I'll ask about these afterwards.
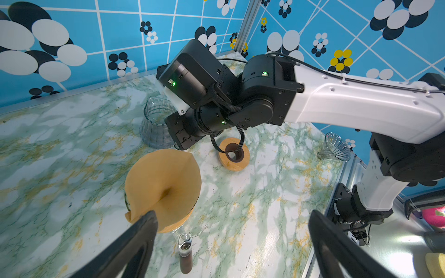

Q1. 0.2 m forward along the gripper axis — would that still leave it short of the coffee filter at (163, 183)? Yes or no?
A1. No

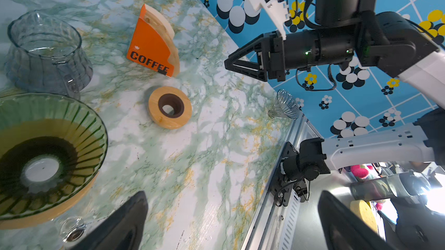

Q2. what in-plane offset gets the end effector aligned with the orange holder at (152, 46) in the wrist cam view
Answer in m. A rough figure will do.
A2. Left 0.18 m, then up 0.01 m

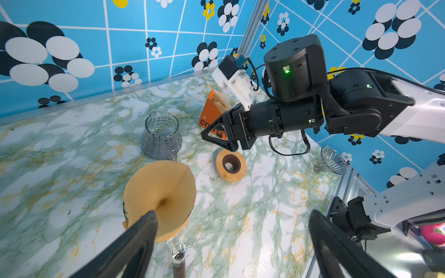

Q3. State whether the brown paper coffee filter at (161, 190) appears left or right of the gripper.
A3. Left

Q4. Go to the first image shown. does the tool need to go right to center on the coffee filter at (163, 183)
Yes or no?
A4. No

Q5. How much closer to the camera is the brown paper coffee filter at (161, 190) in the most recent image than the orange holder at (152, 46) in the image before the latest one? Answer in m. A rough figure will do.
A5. 0.13 m

